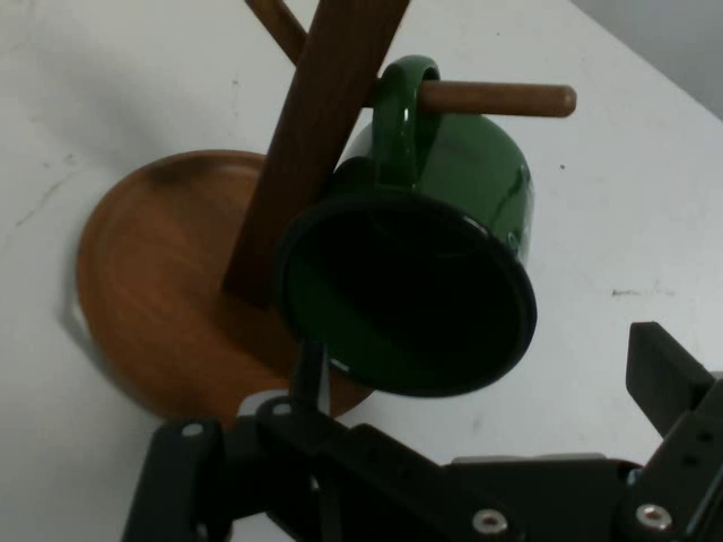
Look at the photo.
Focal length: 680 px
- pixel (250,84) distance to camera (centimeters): 39.2
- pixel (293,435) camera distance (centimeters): 12.8
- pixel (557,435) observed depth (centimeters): 34.1
